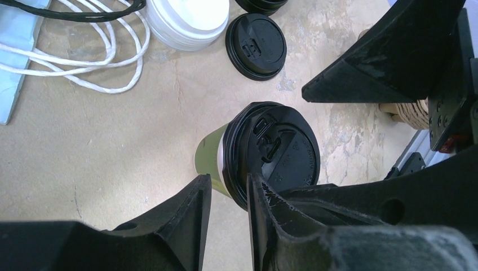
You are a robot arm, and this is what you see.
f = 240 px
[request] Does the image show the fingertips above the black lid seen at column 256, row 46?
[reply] No.
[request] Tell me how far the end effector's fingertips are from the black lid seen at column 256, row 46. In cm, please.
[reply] The black lid seen at column 256, row 46 sits 22.0 cm from the gripper's fingertips.
